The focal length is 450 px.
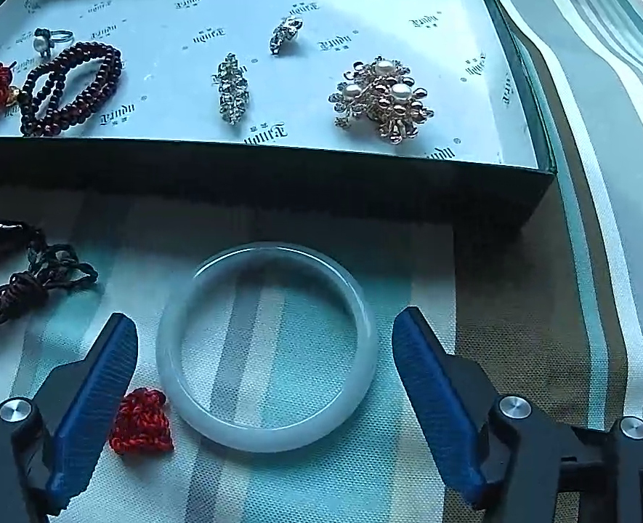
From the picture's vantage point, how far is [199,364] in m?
0.137

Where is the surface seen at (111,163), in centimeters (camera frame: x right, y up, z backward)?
(-7.7, 3.5, -14.8)

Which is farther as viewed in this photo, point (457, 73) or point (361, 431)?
point (457, 73)

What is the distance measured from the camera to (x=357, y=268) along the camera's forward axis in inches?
6.09

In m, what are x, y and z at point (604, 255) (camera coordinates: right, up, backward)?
(0.116, -0.001, -0.155)

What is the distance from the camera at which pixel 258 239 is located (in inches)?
6.29

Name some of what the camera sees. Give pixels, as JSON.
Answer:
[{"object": "pale jade bangle", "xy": [266, 346]}]

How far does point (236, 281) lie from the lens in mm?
151

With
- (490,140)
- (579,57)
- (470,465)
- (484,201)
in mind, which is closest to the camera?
(470,465)

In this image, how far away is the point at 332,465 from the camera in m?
0.124

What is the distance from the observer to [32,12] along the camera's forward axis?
0.254 metres

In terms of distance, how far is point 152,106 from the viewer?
0.193 meters

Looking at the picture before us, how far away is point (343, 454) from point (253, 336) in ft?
0.157

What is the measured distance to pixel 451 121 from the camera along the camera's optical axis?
18.7cm

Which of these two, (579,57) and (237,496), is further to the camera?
(579,57)

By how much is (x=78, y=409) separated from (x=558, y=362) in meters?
0.141

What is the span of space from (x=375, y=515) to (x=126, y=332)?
88 millimetres

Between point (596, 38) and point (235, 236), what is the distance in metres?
0.301
